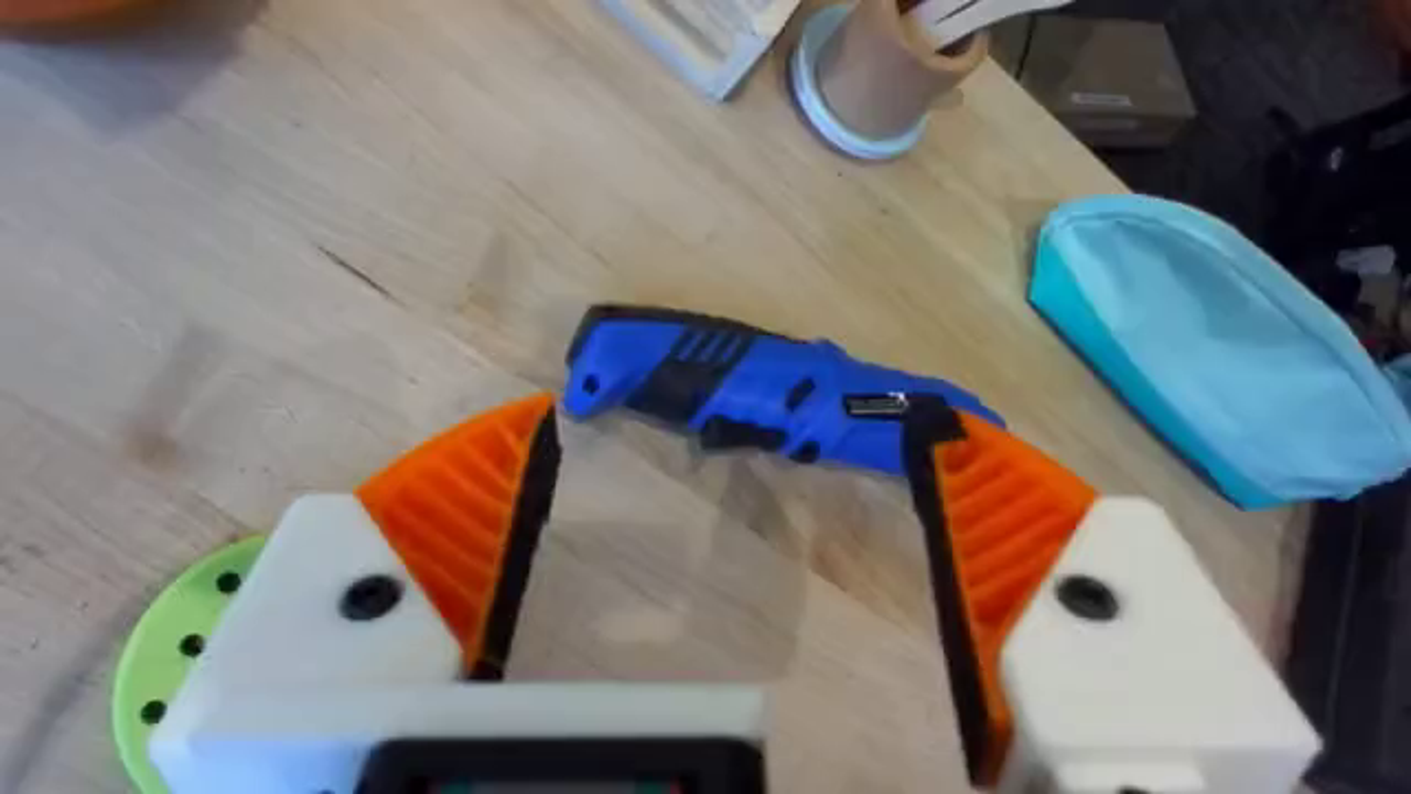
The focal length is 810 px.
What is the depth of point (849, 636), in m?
0.351
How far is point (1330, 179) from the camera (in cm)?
202.8
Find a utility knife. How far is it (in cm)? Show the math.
Location: (759, 398)
Opposite edges: (772, 451), (797, 339)
Size in pixels = sqrt((797 - 772)^2 + (451 - 339)^2) = 115 px
Actual size: about 4.4 cm
Depth = focal length * actual size / size in pixels = 810 * 4.4 / 115 = 31.0 cm
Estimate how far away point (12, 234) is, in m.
0.250
